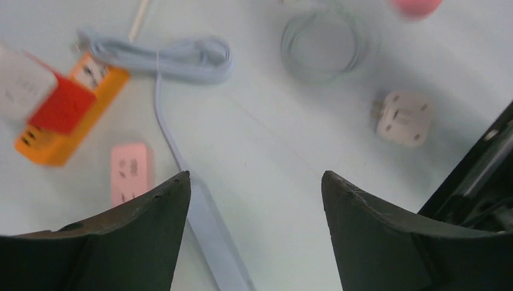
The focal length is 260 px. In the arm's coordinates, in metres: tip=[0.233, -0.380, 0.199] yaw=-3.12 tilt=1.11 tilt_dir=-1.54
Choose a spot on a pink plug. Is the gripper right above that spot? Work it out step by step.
Pink plug: at (132, 163)
Spot straight below the gripper: (260, 196)
Gap right in the picture ~ -0.152 m
Gap up in the picture ~ 0.037 m
Picture right, in the arm's axes = (cos(yaw), sin(yaw)) = (cos(-3.12), sin(-3.12)) = (-1.000, -0.022)
Picture up, in the arm's axes = (-sin(yaw), cos(yaw)) = (0.022, -1.000)
Move = gap right * picture right + gap up * picture up = -0.152 * (-1.000, -0.022) + 0.037 * (0.022, -1.000) = (0.153, -0.034) m
Target = tip + move = (0.233, -0.380) + (0.153, -0.034) = (0.386, -0.414) m
Distance to move = sqrt(0.153**2 + (-0.034)**2) = 0.157 m
Lined up (within 0.02 m)? 0.157 >= 0.02, so no
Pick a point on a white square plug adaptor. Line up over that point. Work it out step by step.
White square plug adaptor: at (405, 114)
Spot straight below the gripper: (260, 196)
Gap right in the picture ~ 0.183 m
Gap up in the picture ~ 0.098 m
Picture right, in the arm's axes = (cos(yaw), sin(yaw)) = (cos(-3.12), sin(-3.12)) = (-1.000, -0.022)
Picture up, in the arm's axes = (-sin(yaw), cos(yaw)) = (0.022, -1.000)
Move = gap right * picture right + gap up * picture up = 0.183 * (-1.000, -0.022) + 0.098 * (0.022, -1.000) = (-0.181, -0.102) m
Target = tip + move = (0.233, -0.380) + (-0.181, -0.102) = (0.052, -0.482) m
Distance to move = sqrt((-0.181)**2 + (-0.102)**2) = 0.208 m
Already lined up (within 0.02 m)? 0.208 >= 0.02, so no
